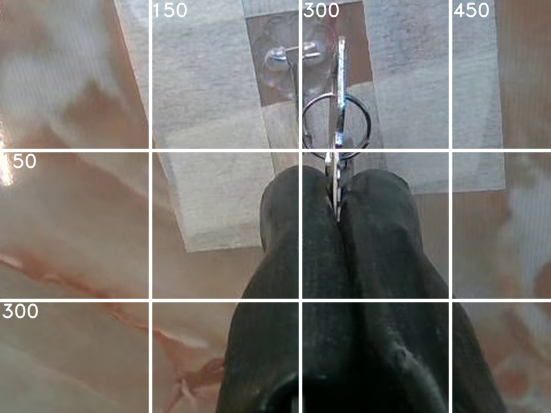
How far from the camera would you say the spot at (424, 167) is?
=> approx. 13.4 centimeters
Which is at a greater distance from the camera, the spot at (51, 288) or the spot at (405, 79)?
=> the spot at (51, 288)
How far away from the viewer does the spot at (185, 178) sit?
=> approx. 14.3 centimeters
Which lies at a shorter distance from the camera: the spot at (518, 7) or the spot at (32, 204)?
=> the spot at (518, 7)
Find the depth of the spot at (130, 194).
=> approx. 14.8 centimeters
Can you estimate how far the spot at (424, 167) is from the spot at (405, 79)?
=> approx. 2.7 centimeters
